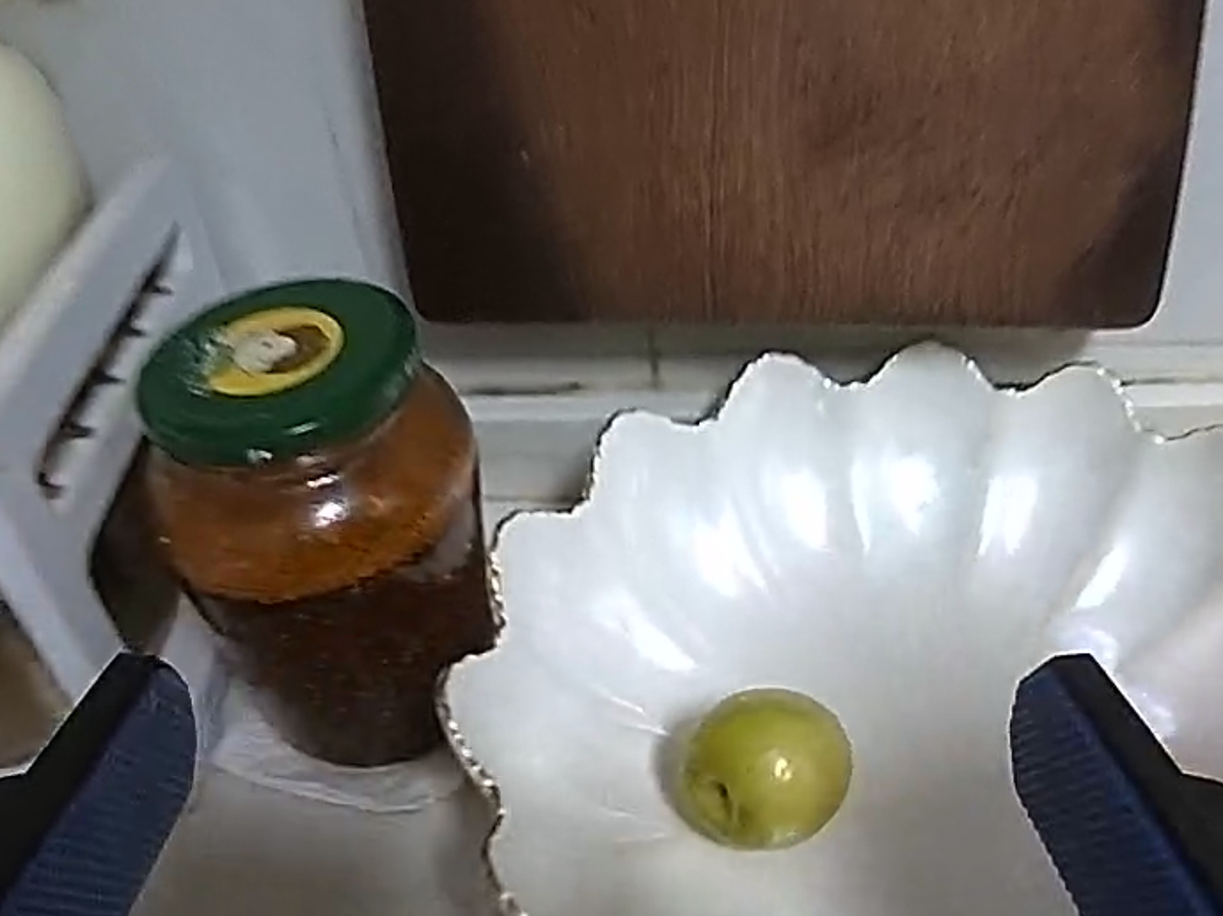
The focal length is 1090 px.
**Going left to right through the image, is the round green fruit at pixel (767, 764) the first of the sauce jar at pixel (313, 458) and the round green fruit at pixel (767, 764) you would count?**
no

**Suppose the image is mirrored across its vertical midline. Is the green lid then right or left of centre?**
right

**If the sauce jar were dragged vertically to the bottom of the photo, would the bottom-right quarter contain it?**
no

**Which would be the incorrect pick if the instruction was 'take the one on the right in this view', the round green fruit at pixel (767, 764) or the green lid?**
the green lid

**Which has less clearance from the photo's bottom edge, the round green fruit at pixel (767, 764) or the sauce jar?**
the round green fruit

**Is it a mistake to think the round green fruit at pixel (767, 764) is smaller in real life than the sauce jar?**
no

